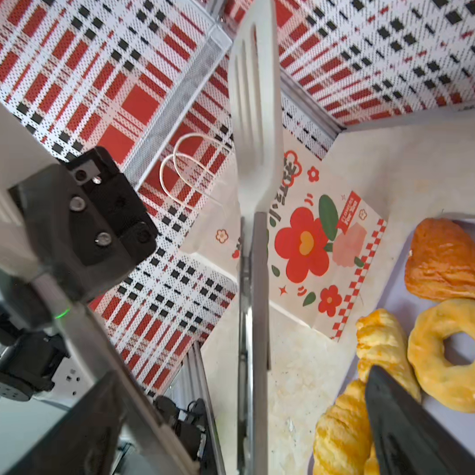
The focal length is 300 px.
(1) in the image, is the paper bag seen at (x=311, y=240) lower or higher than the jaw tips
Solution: Higher.
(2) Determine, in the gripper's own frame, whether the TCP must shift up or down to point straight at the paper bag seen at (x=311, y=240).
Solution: Down.
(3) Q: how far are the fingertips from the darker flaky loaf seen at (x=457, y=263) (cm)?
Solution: 34.0 cm.
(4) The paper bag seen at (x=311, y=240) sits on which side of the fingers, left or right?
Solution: Right.
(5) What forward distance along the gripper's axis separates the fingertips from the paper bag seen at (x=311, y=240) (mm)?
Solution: 321 mm.
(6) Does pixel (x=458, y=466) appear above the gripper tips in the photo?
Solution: No.
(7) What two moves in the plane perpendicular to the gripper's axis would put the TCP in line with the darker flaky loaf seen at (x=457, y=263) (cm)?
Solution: 24.6 cm right, 10.3 cm down.
